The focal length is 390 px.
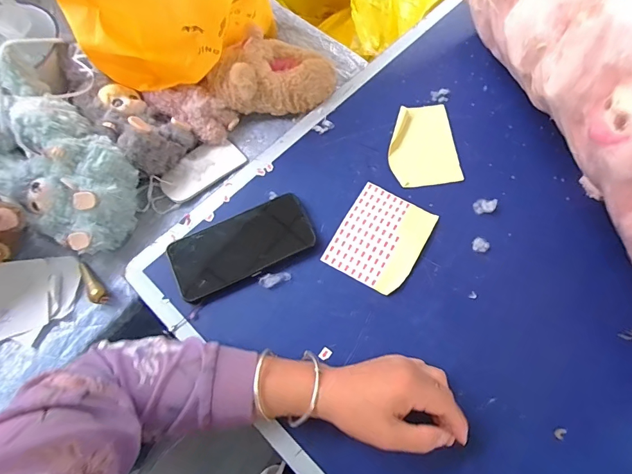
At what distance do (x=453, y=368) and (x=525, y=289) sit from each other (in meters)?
0.13

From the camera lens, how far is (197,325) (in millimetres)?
446

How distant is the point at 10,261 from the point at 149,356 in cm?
23.2

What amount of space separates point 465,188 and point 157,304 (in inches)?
15.69

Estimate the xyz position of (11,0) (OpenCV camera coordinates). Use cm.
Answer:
(-39.8, -31.2, 55.4)

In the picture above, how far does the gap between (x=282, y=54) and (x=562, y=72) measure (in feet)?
1.18

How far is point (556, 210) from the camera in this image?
1.521 ft

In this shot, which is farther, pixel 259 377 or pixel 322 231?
pixel 322 231

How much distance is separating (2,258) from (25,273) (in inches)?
1.06

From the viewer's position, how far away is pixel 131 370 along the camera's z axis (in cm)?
36.4

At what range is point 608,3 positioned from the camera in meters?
0.29

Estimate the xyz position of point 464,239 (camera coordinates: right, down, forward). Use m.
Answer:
(0.182, 0.003, 0.458)

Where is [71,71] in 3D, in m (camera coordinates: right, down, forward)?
(-0.320, -0.219, 0.548)

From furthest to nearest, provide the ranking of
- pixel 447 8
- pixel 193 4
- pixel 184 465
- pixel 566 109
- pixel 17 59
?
pixel 184 465, pixel 447 8, pixel 17 59, pixel 193 4, pixel 566 109

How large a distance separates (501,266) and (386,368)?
19.5 cm

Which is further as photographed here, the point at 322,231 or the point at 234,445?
the point at 234,445

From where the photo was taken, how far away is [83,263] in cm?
50.8

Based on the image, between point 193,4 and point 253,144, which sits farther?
point 253,144

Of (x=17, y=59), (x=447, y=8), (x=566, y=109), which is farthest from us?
(x=447, y=8)

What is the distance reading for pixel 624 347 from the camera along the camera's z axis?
397 millimetres

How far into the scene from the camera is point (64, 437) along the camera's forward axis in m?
0.34

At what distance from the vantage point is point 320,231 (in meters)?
0.47

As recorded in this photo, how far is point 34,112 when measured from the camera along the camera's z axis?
1.550 feet
